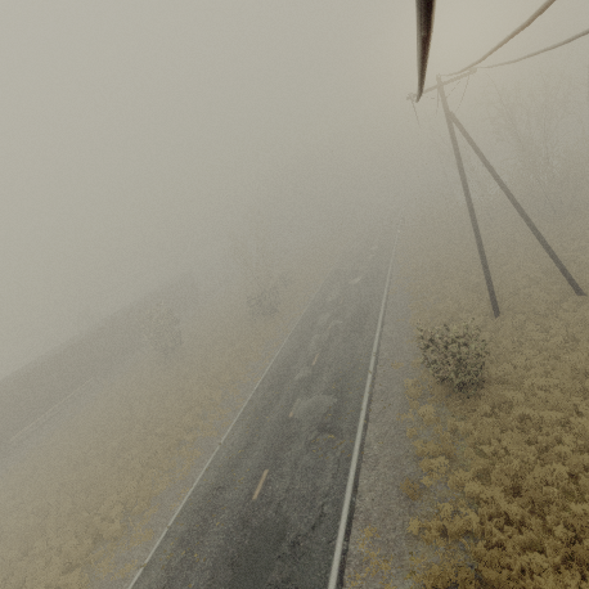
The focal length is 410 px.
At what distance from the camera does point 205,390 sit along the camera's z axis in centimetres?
2694

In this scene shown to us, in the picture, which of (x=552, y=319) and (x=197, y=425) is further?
(x=197, y=425)

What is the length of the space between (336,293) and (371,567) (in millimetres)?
26474

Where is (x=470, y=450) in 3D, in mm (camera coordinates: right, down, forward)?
(5697, 5146, 14563)

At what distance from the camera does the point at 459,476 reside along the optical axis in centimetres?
1319

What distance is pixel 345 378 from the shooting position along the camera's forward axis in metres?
21.9

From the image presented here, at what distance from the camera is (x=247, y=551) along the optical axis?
13.4 m

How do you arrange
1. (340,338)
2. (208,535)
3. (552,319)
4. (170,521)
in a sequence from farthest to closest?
1. (340,338)
2. (552,319)
3. (170,521)
4. (208,535)

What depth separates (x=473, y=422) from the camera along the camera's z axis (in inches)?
626

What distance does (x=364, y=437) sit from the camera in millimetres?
17077

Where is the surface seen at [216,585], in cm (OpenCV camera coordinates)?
(-241, 875, 1259)

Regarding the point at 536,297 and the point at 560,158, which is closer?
the point at 536,297

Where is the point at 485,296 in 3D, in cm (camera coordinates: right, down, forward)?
(1077, 7, 2492)

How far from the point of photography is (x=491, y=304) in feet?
73.1

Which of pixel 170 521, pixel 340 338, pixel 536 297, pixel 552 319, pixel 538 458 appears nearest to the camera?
pixel 538 458

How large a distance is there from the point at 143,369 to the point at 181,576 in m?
27.1

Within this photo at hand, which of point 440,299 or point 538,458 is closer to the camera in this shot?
point 538,458

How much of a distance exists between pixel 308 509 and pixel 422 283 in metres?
20.9

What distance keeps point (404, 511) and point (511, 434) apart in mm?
4454

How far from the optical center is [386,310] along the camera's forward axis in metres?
29.4

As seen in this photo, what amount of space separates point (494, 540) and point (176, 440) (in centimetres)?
1640
